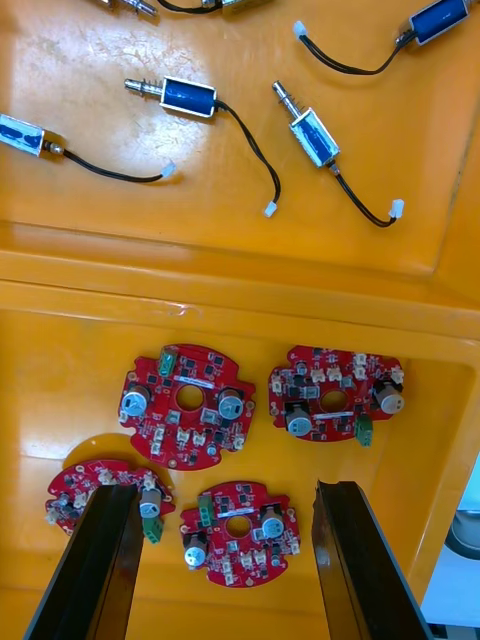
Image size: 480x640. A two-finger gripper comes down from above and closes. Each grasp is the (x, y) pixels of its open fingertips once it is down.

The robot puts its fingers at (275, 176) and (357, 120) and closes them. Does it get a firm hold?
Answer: Yes

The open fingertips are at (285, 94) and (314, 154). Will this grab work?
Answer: No

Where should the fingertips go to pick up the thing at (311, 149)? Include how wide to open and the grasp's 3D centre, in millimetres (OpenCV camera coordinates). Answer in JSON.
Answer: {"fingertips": [[275, 146], [326, 103]], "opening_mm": 37, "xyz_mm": [41, -108, 229]}

